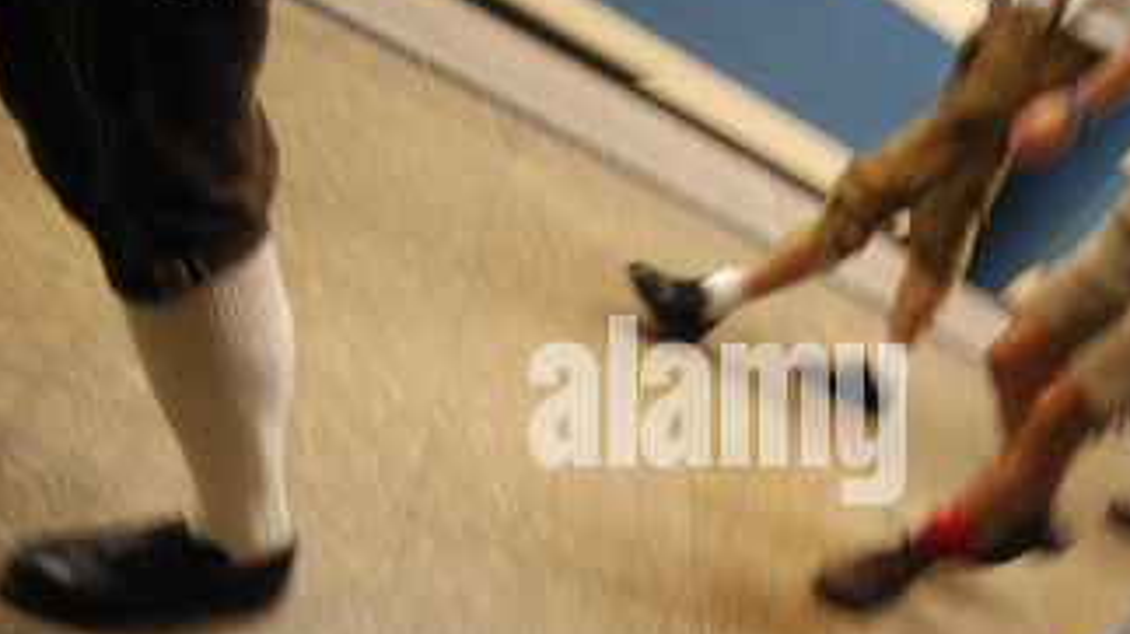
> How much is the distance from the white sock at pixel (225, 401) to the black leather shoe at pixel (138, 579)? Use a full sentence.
A straight line from the white sock at pixel (225, 401) to the black leather shoe at pixel (138, 579) would be 0.9 ft long.
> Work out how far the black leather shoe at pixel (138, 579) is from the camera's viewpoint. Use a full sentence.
The depth at the black leather shoe at pixel (138, 579) is 3.7 ft.
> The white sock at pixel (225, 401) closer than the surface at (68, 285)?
yep
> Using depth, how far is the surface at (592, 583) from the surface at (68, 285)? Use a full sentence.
The distance from the surface at (592, 583) to the surface at (68, 285) is 2.8 ft.
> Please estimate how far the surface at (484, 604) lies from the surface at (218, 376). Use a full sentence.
Between the surface at (484, 604) and the surface at (218, 376), the distance is 1.6 ft.
